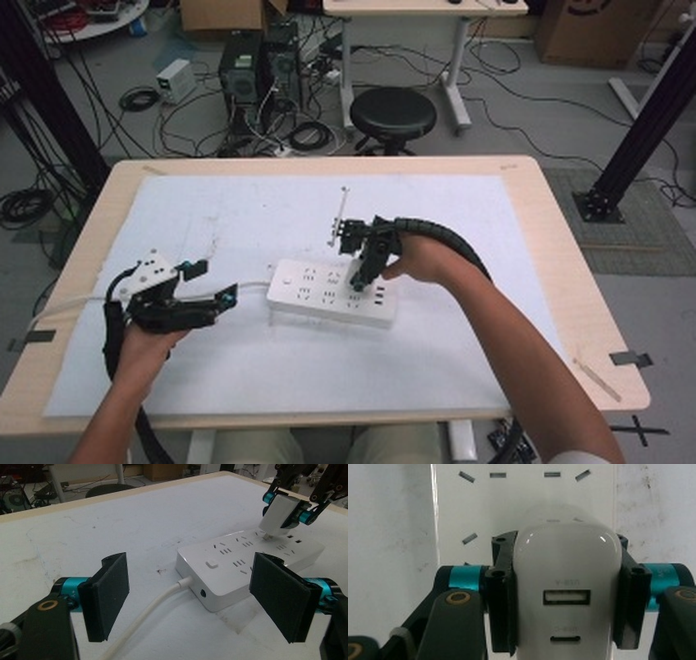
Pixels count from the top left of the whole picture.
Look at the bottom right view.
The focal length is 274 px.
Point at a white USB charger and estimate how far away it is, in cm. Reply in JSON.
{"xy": [565, 607], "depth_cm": 8.6}
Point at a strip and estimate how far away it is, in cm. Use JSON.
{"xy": [520, 480], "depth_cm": 12.7}
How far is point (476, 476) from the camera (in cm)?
12.6
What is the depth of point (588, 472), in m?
0.13
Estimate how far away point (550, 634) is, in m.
0.09
